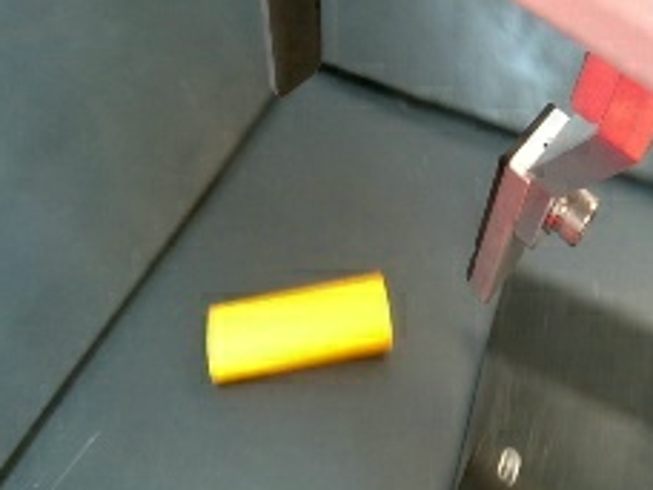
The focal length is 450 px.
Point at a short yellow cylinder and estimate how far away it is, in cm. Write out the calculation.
Location: (333, 322)
Edges: (208, 346), (387, 311)
Size in the image = sqrt((387 - 208)^2 + (346 - 311)^2) = 182 px
Actual size ≈ 9.8 cm
Depth = focal length * actual size / size in the image = 450 * 9.8 / 182 = 24.2 cm
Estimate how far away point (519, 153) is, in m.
0.10
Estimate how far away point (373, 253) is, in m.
0.30
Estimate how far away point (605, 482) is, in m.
0.22
